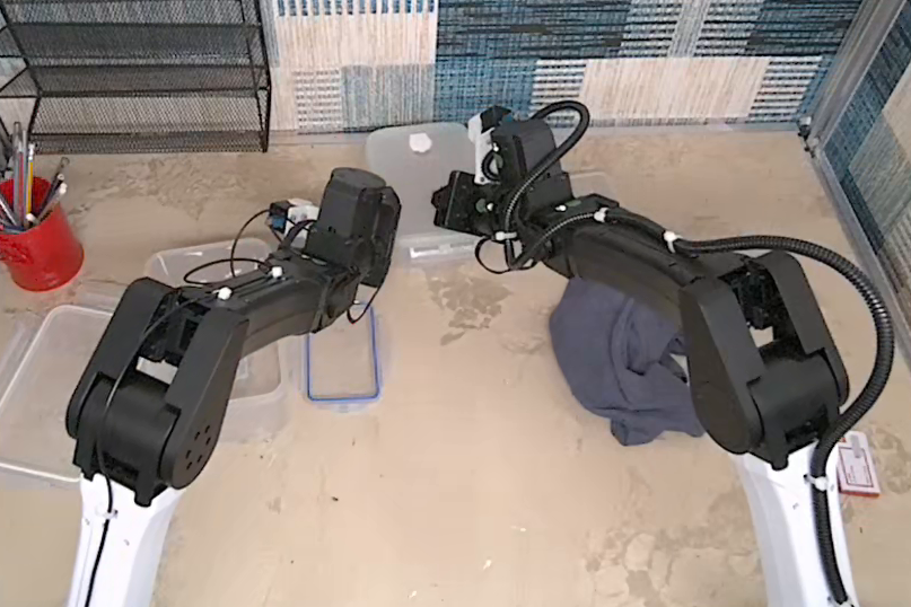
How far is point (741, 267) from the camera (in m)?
0.640
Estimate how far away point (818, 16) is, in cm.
112.1
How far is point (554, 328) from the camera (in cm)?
100.5
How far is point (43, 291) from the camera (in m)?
1.079
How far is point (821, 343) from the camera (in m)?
0.611
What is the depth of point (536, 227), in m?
0.816
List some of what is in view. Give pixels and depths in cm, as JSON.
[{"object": "black mesh shelf rack", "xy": [110, 17], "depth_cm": 110.8}]
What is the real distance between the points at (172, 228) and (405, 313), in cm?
33.2
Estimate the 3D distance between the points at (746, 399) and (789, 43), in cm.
73.1
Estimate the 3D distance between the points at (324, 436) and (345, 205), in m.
0.279
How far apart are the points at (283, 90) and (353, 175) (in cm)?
38.3
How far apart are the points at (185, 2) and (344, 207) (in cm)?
43.7
